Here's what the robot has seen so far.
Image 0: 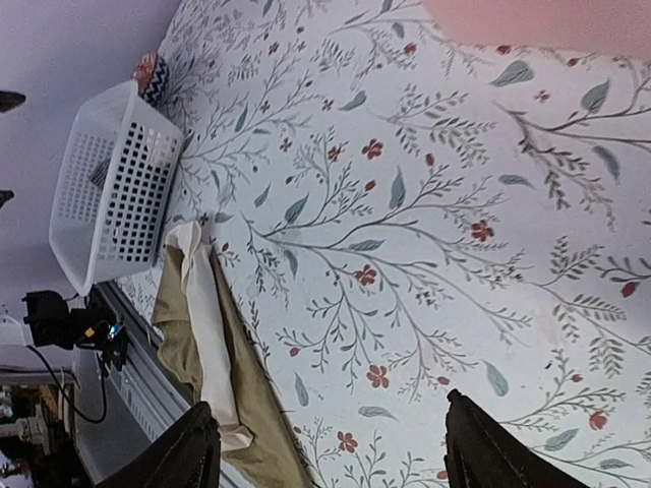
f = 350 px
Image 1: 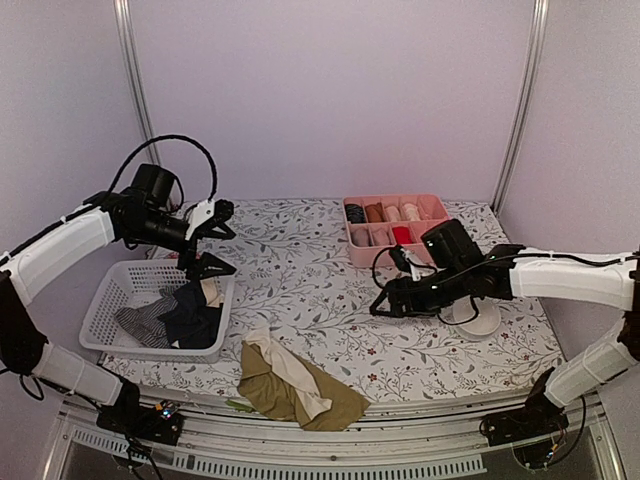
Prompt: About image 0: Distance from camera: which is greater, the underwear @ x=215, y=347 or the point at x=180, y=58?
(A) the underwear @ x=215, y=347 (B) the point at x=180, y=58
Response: B

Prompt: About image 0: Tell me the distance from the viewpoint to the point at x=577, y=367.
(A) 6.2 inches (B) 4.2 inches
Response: A

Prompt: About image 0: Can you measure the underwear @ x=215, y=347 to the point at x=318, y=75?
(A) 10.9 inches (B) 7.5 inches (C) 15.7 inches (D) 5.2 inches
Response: A

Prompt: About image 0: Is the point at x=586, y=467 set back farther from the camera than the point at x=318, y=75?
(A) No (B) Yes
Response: A

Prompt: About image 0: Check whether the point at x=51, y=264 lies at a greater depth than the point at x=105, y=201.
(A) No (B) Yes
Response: B

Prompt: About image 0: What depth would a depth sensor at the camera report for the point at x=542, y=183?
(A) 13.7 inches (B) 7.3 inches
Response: B

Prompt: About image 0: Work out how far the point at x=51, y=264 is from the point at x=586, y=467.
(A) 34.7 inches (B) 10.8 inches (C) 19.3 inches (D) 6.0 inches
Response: A

